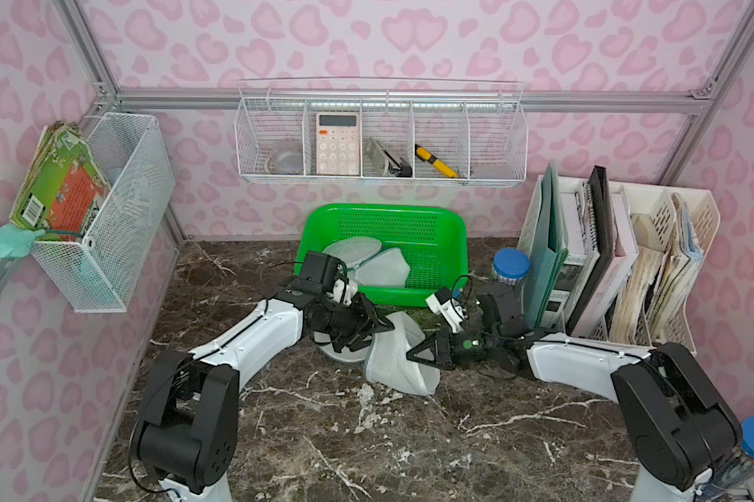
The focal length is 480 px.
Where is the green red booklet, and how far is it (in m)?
(65, 182), 0.745 m
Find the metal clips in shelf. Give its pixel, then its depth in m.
(401, 168), 0.930 m
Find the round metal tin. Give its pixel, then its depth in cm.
(287, 163), 97.4 cm
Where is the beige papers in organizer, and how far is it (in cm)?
(658, 276), 88.7 cm
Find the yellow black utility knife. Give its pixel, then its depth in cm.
(423, 153), 100.9 cm
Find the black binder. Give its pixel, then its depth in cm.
(598, 189), 87.5 cm
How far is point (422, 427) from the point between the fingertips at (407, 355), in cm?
14.5
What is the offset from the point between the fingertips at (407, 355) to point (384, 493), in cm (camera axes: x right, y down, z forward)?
-4.3, 23.3, -5.1
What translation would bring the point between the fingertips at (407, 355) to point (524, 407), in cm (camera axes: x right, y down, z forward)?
23.1, 11.0, 5.0
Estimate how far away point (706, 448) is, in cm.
49.4
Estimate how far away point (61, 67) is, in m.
0.841
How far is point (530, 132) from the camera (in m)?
1.055
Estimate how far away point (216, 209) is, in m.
1.208
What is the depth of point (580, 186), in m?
0.939
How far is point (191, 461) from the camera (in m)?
0.488
